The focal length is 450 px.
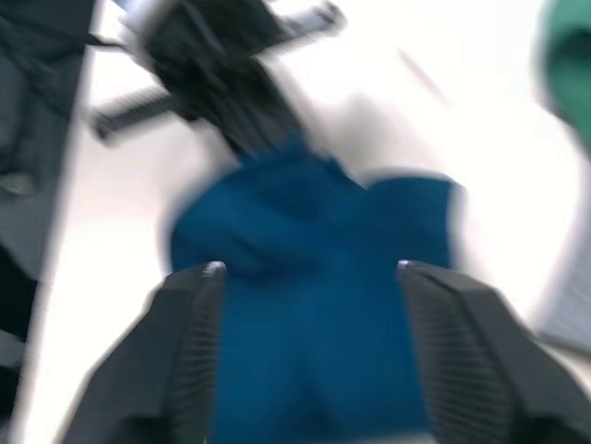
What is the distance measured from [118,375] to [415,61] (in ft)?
0.812

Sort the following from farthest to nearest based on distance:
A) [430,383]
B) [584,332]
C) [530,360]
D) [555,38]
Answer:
[555,38], [584,332], [430,383], [530,360]

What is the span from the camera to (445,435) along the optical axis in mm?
79

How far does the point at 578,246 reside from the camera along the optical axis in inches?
6.53

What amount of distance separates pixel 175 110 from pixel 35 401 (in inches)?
5.29

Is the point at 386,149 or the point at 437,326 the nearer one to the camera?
the point at 437,326

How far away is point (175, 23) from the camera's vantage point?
17.3 cm

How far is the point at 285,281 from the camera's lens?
0.173 metres

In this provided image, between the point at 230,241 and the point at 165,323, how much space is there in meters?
0.109

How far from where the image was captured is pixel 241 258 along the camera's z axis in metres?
0.176

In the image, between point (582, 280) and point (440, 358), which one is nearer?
point (440, 358)

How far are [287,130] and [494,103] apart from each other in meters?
0.110

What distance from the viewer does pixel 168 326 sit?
2.66 inches

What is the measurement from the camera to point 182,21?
172mm

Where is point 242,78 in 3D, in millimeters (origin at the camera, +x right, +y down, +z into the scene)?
(-22, -60, 188)

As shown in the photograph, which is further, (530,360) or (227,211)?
(227,211)

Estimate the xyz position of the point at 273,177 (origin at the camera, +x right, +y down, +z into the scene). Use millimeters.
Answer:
(-9, -18, 182)

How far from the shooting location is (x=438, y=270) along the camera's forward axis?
3.63 inches

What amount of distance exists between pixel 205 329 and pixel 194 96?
0.454 feet

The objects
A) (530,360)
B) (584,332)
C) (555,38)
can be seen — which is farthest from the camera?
(555,38)

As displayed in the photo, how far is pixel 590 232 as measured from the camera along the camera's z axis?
167 mm

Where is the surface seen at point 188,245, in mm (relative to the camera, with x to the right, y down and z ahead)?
(-44, 9, 183)
